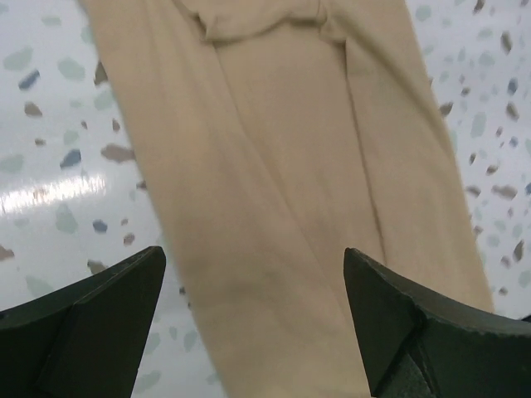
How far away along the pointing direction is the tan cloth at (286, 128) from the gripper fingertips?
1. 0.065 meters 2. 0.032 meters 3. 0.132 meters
3

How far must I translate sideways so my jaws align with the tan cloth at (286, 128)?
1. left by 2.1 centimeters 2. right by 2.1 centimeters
2

